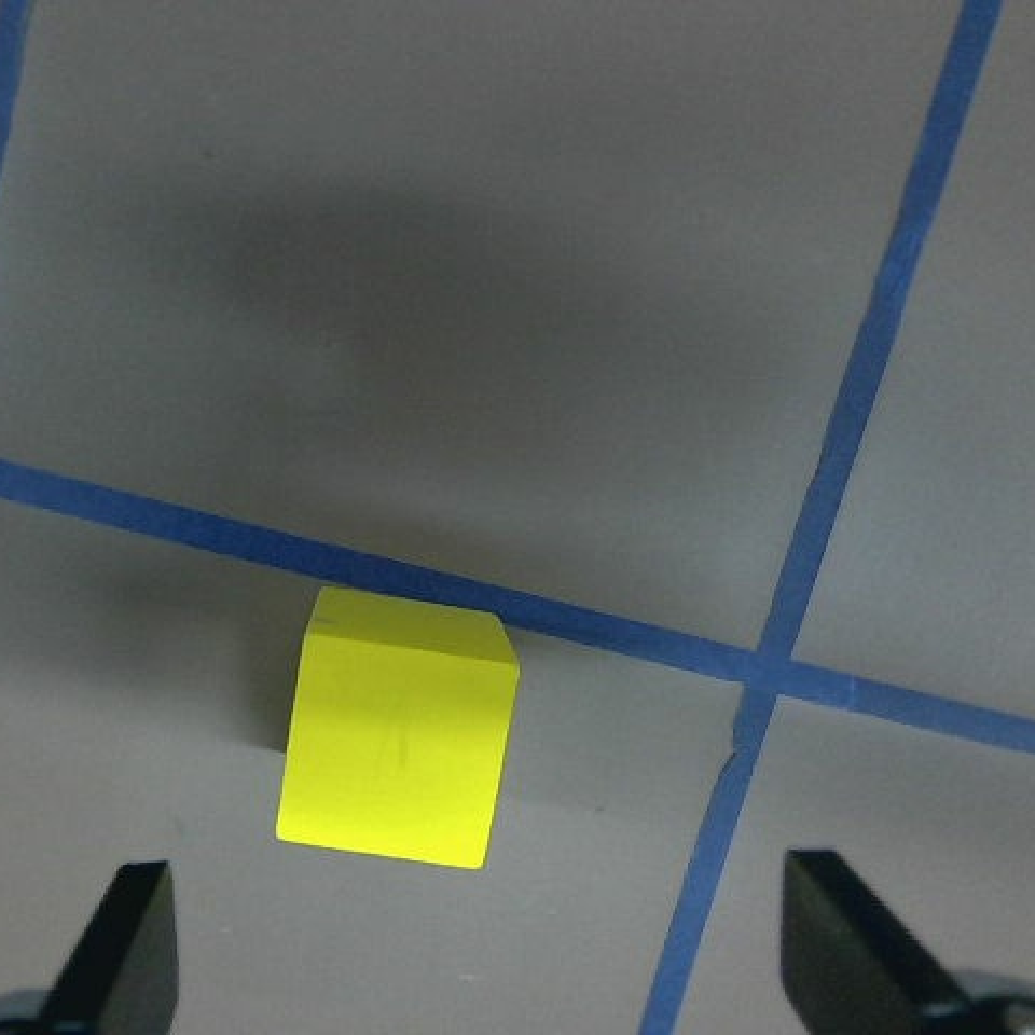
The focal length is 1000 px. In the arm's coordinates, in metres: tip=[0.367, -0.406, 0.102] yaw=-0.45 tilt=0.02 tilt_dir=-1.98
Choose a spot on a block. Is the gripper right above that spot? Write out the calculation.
Block: pixel (399, 727)
Where the gripper would land: (452, 762)
Error right in the image ~ -0.010 m
Error up in the image ~ 0.007 m
Image right, in the arm's axes = (cos(yaw), sin(yaw)) = (cos(-0.45), sin(-0.45)) = (0.900, -0.435)
Image up, in the arm's axes = (-sin(yaw), cos(yaw)) = (0.435, 0.900)
Move = error right * image right + error up * image up = -0.010 * (0.900, -0.435) + 0.007 * (0.435, 0.900) = (-0.006, 0.011) m
Target = tip + move = (0.367, -0.406) + (-0.006, 0.011) = (0.361, -0.395) m
Length of the move = sqrt((-0.006)**2 + 0.011**2) = 0.013 m
Lined up (within 0.02 m)? 0.013 < 0.02, so yes
